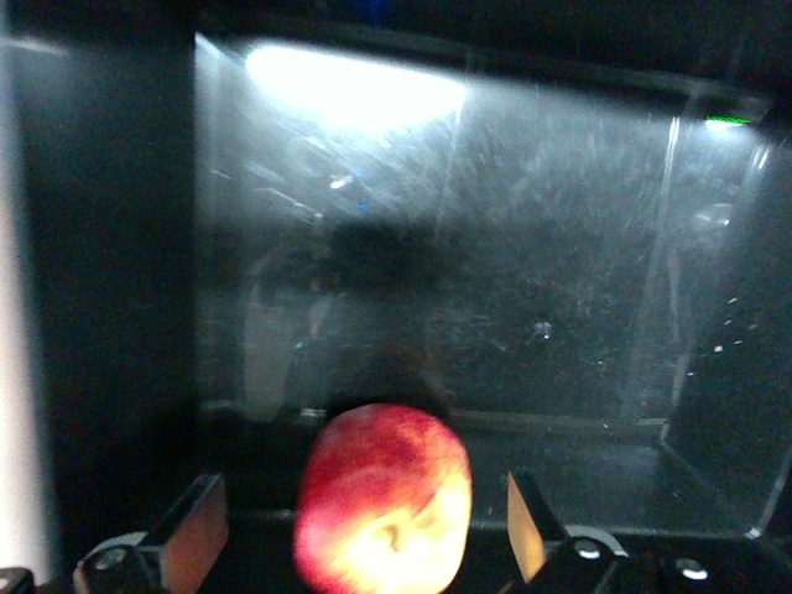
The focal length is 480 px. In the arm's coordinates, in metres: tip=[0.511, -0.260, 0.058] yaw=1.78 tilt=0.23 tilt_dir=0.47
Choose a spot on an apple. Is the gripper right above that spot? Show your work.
Apple: at (386, 489)
Spot straight below the gripper: (369, 455)
Error right in the image ≈ 0.006 m
Error up in the image ≈ -0.006 m
Image right, in the arm's axes = (cos(yaw), sin(yaw)) = (cos(1.78), sin(1.78)) = (-0.208, 0.978)
Image up, in the arm's axes = (-sin(yaw), cos(yaw)) = (-0.978, -0.208)
Move = error right × image right + error up × image up = 0.006 × (-0.208, 0.978) + (-0.006) × (-0.978, -0.208) = (0.005, 0.007) m
Goal = tip + move = (0.511, -0.260) + (0.005, 0.007) = (0.516, -0.253) m
Distance to move = √(0.005² + 0.007²) = 0.009 m
Lined up (within 0.02 m)? 0.009 < 0.02, so yes
